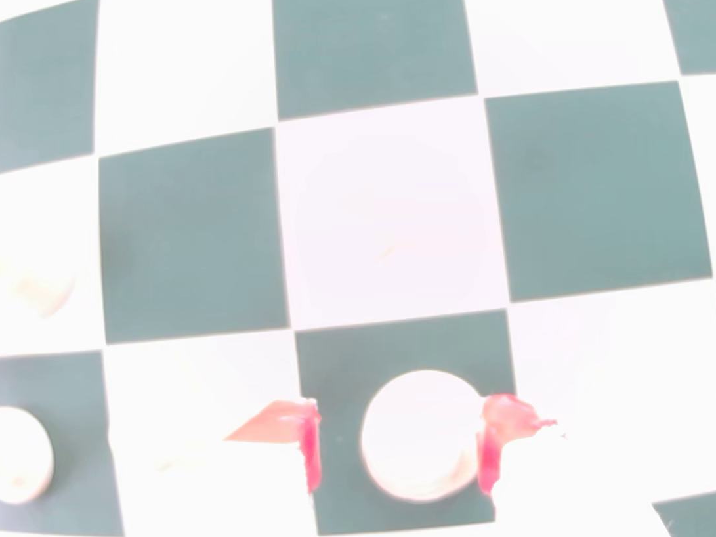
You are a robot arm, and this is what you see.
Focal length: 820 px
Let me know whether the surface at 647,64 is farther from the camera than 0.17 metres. no
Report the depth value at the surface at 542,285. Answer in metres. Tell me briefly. 0.136 metres.
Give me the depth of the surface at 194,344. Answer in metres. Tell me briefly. It's 0.144 metres away.
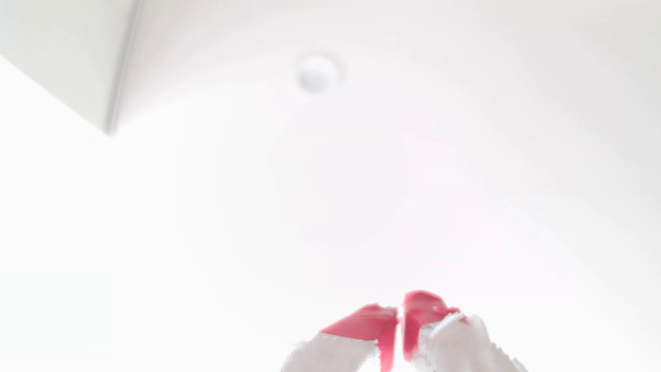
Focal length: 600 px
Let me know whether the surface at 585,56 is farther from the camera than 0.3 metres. yes
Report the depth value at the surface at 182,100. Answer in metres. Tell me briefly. 0.492 metres.
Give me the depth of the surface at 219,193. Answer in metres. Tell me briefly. It's 0.480 metres away.
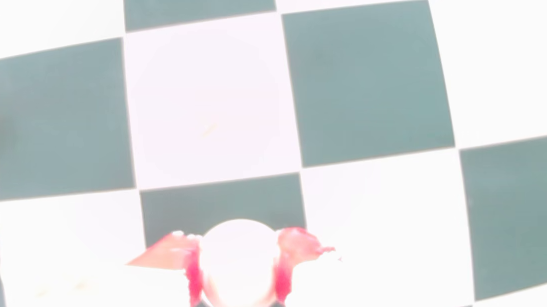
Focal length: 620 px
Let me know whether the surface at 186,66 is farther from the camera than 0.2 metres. no
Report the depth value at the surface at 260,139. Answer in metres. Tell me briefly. 0.141 metres.
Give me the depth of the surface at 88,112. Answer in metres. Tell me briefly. It's 0.142 metres away.
